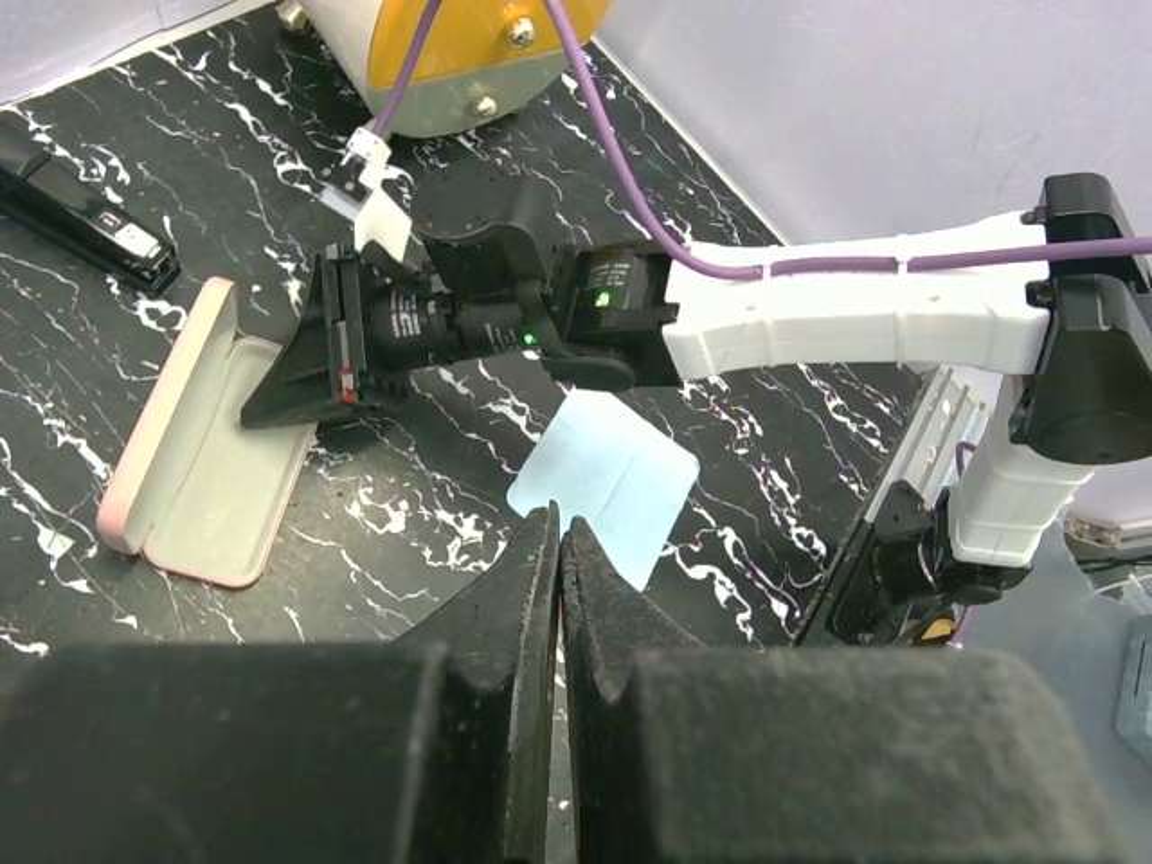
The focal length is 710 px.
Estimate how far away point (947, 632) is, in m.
0.682
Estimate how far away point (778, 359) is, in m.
0.376
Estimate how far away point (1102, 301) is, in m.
0.308
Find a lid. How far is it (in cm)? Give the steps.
Location: (198, 494)
Opposite edges: (166, 569), (267, 344)
Size in the image = √((267 - 166)² + (569 - 344)²) = 247 px
Actual size ≈ 16.4 cm
Distance = focal length × actual size / size in the image = 710 × 16.4 / 247 = 47.1 cm
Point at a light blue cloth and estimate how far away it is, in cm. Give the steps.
Location: (614, 472)
Opposite edges: (541, 439), (673, 523)
Size in the image = √((673 - 541)² + (523 - 439)²) = 156 px
Actual size ≈ 13.4 cm
Distance = focal length × actual size / size in the image = 710 × 13.4 / 156 = 61.0 cm
